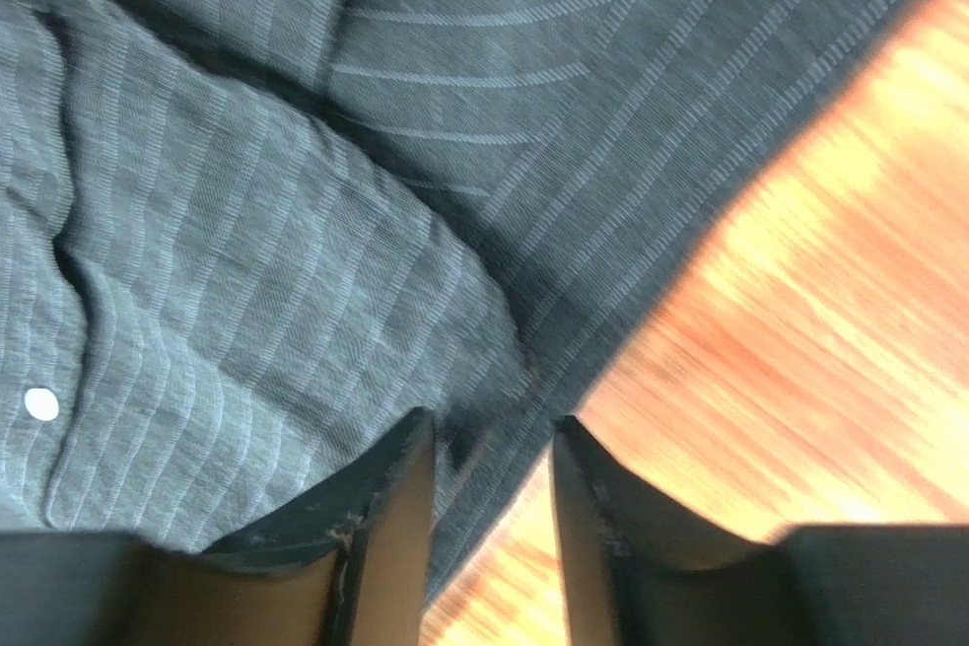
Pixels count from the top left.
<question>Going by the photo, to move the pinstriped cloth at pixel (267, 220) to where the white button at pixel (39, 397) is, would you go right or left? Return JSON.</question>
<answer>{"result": "left"}</answer>
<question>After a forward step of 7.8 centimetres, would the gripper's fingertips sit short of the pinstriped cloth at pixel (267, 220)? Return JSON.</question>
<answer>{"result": false}</answer>
